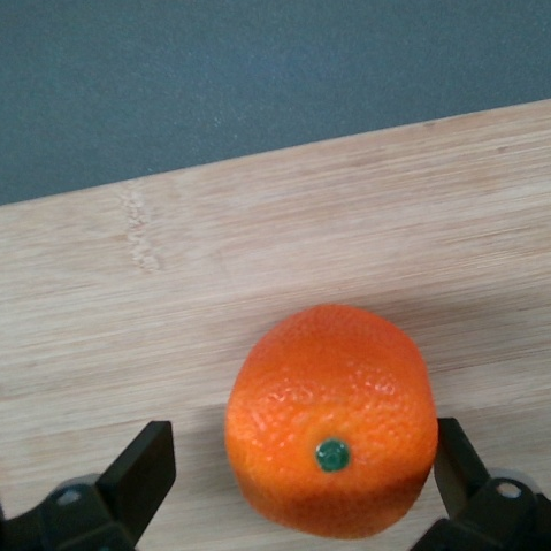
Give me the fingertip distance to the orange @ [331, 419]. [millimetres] 60 mm
